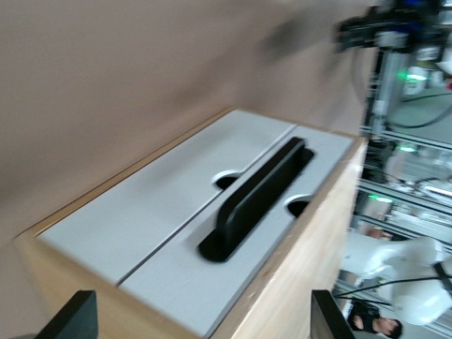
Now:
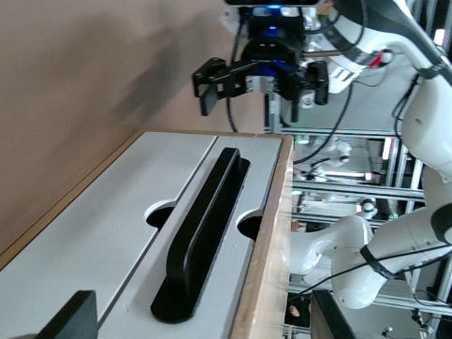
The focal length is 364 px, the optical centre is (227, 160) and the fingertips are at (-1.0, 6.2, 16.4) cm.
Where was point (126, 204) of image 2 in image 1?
[201, 167]
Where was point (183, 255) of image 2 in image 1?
[228, 213]
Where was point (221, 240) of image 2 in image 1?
[267, 211]
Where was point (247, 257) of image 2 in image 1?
[285, 230]
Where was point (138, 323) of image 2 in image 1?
[187, 254]
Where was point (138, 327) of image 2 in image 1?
[185, 257]
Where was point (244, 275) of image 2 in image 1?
[277, 244]
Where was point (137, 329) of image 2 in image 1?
[184, 258]
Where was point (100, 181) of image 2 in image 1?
[186, 144]
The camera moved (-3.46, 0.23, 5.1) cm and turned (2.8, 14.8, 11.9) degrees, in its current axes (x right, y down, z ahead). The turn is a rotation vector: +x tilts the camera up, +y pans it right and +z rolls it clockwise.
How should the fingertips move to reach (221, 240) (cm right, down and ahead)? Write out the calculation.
Same point in image 1: (267, 211)
Lens distortion: small
Corrected for the turn = (267, 211) rotated by (-2.8, -14.8, -11.9) degrees = (185, 230)
Shift in x = 185 - 221 = -36 px
Pixels from centre = 185 - 227 = -42 px
Depth = (focal length * move right - pixels from centre * move ahead) / shift = (364 * (-3.46) - (-42) * 5.1) / (-36) = (-1259.44 - (-214.2)) / (-36) = -1045.24 / (-36) = 29.0 cm
Right of the camera = (x - centre x) * depth / focal length = (221 - 227) * 29.0 / 364 = -0.5 cm
Down from the camera = (y - centre y) * depth / focal length = (240 - 160) * 29.0 / 364 = 6.4 cm
Offset = (right, down, depth) - fingertips = (-0.5, 6.4, 29.0) - (-1.0, 6.2, 16.4) = (0.5, 0.2, 12.6) cm
Would closing now pinch that exact spot? no
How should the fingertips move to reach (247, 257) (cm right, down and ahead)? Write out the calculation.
Same point in image 1: (285, 230)
Lens distortion: small
Corrected for the turn = (285, 230) rotated by (-2.8, -14.8, -11.9) degrees = (206, 244)
Shift in x = 206 - 247 = -41 px
Pixels from centre = 206 - 227 = -21 px
Depth = (focal length * move right - pixels from centre * move ahead) / shift = (364 * (-3.46) - (-21) * 5.1) / (-41) = (-1259.44 - (-107.1)) / (-41) = -1152.34 / (-41) = 28.1 cm
Right of the camera = (x - centre x) * depth / focal length = (247 - 227) * 28.1 / 364 = 1.5 cm
Down from the camera = (y - centre y) * depth / focal length = (257 - 160) * 28.1 / 364 = 7.5 cm
Offset = (right, down, depth) - fingertips = (1.5, 7.5, 28.1) - (-1.0, 6.2, 16.4) = (2.5, 1.3, 11.7) cm
Would closing now pinch that exact spot? no
